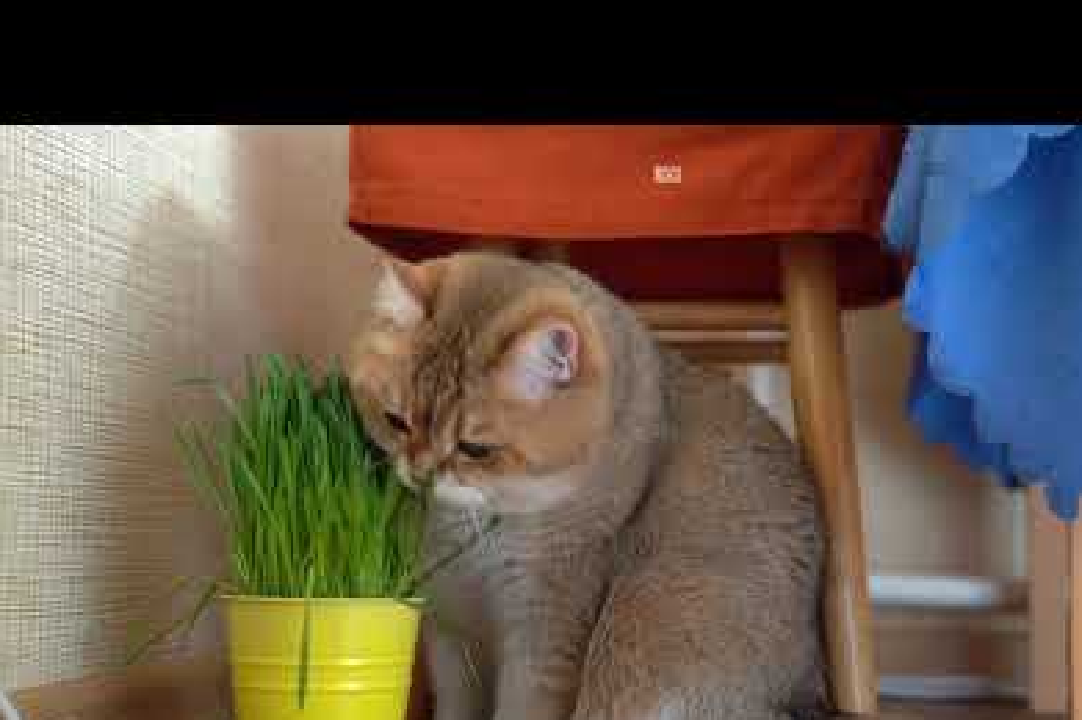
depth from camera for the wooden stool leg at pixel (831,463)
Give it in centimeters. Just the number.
147.8
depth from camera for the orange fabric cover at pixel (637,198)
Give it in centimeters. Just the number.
143.8
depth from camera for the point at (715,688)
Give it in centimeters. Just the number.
135.6
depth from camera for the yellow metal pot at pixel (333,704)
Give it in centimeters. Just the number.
126.7
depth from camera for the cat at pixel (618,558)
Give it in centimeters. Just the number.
141.4
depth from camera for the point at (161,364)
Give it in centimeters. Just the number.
143.4
